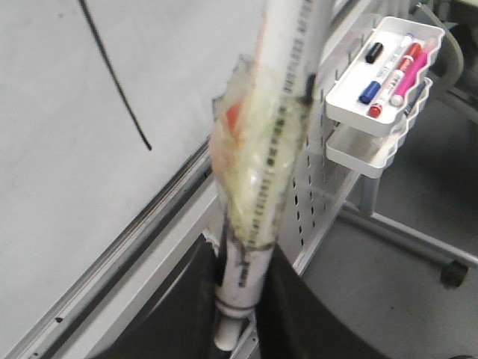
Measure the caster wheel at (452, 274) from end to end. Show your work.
Physical span ≈ 7.5 cm
Edge pixels: (446, 288), (459, 262)
Apparent span = √((459 − 446)² + (288 − 262)²) = 29 px
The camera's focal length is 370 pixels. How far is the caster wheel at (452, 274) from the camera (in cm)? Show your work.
Distance = focal length × physical span / apparent span = 370 × 7.5 / 29 = 95.7 cm
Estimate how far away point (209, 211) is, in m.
0.309
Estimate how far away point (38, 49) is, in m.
0.151
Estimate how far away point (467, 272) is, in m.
0.961
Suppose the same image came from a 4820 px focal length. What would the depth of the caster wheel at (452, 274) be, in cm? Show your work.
Distance = focal length × physical span / apparent span = 4820 × 7.5 / 29 = 1246.6 cm
